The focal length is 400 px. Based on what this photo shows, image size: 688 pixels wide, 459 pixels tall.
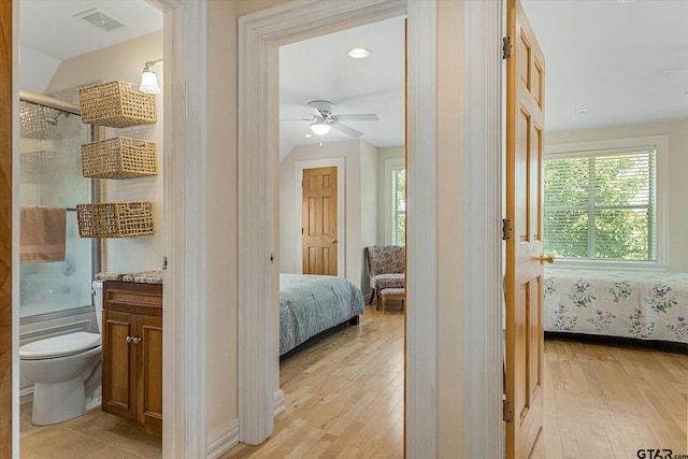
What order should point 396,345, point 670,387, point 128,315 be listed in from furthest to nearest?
1. point 396,345
2. point 670,387
3. point 128,315

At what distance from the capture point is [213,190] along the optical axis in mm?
2012

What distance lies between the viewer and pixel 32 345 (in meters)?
2.38

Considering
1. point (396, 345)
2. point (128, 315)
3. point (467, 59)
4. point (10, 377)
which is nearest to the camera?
point (10, 377)

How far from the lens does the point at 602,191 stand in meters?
5.18

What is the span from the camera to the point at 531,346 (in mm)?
2027

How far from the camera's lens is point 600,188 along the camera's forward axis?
204 inches

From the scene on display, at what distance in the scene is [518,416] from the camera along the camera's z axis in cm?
171

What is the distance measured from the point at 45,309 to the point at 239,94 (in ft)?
7.01

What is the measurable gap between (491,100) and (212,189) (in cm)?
134

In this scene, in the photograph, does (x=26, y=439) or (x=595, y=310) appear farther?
(x=595, y=310)

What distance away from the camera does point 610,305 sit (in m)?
3.88

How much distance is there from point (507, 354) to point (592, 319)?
2923 mm

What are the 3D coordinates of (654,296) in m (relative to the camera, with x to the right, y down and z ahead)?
(2.86, 0.61, 3.72)

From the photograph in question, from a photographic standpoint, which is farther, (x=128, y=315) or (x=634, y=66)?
(x=634, y=66)

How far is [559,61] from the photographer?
325cm

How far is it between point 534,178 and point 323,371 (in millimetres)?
2123

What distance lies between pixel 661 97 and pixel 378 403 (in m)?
4.05

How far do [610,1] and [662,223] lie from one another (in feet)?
11.7

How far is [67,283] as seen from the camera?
295 centimetres

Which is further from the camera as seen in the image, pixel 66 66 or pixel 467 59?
pixel 66 66

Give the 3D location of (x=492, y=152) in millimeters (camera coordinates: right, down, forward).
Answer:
(580, -302, 1573)

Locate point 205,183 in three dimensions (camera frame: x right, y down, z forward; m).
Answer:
(-0.67, -0.22, 1.95)
